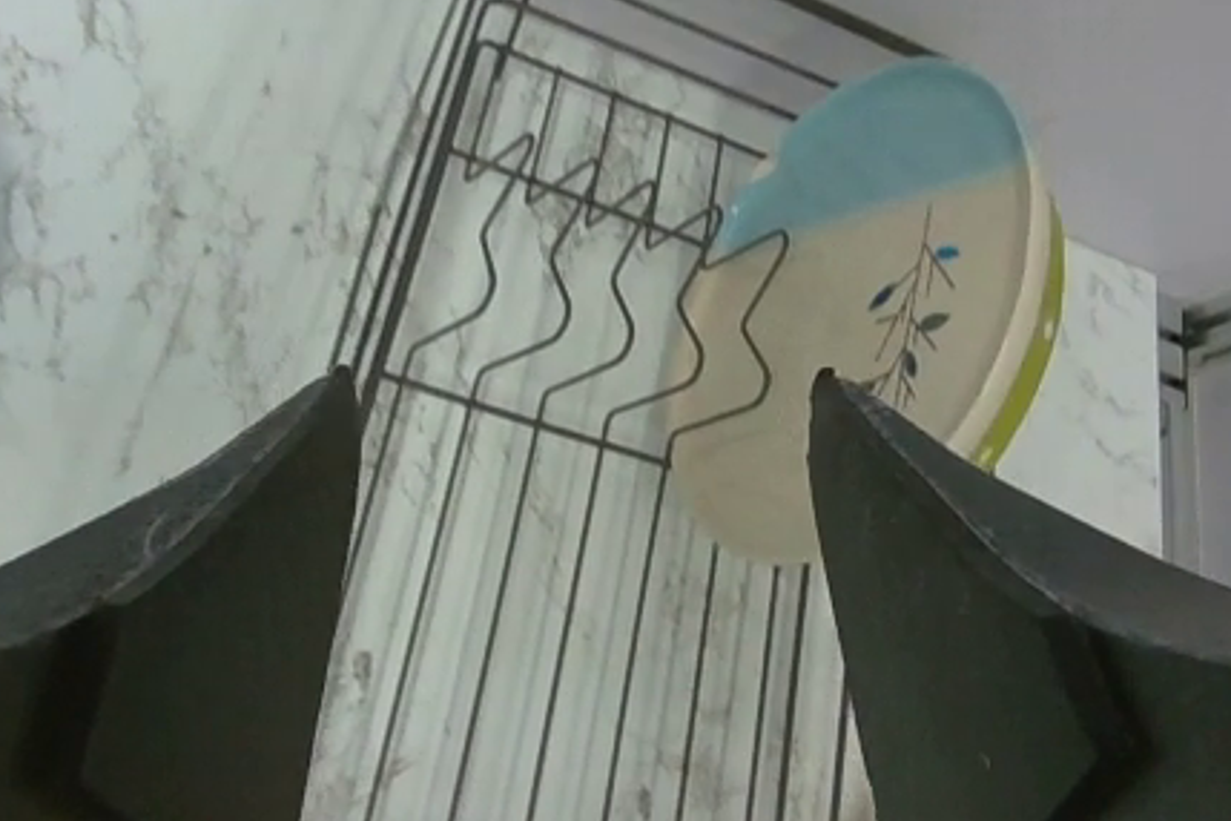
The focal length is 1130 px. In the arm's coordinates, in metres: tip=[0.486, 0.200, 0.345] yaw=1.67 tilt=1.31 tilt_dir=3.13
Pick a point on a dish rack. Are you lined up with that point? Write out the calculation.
Dish rack: at (586, 727)
Where the gripper would land, going straight down: (283, 633)
Gap right in the picture ≈ 0.124 m
Gap up in the picture ≈ -0.033 m
Picture right, in the arm's axes = (cos(yaw), sin(yaw)) = (cos(1.67), sin(1.67)) = (-0.099, 0.995)
Picture up, in the arm's axes = (-sin(yaw), cos(yaw)) = (-0.995, -0.099)
Move = gap right × picture right + gap up × picture up = 0.124 × (-0.099, 0.995) + (-0.033) × (-0.995, -0.099) = (0.021, 0.127) m
New position = tip + move = (0.486, 0.200) + (0.021, 0.127) = (0.507, 0.327) m
Length of the move = √(0.021² + 0.127²) = 0.129 m
Lined up (within 0.02 m)? 0.129 ≥ 0.02, so no
